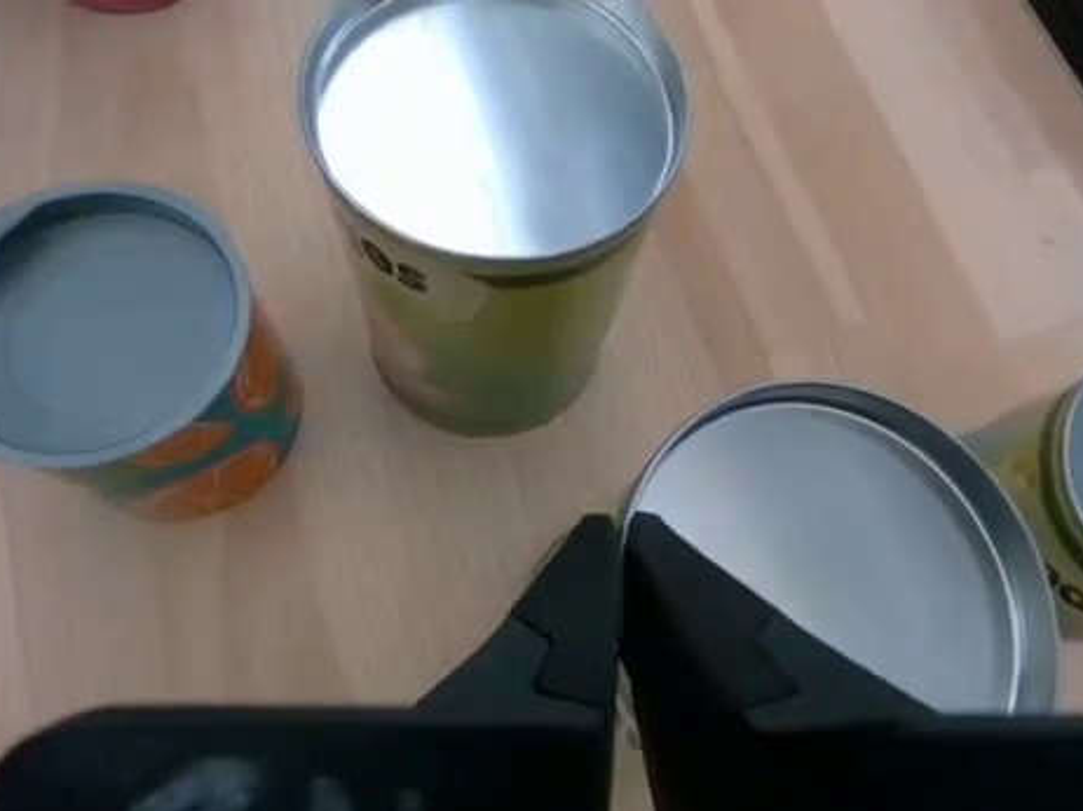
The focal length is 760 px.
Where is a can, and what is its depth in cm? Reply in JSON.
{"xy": [104, 366], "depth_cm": 15.8}
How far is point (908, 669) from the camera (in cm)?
12.7
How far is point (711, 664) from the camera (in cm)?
6.4
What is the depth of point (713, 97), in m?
0.32
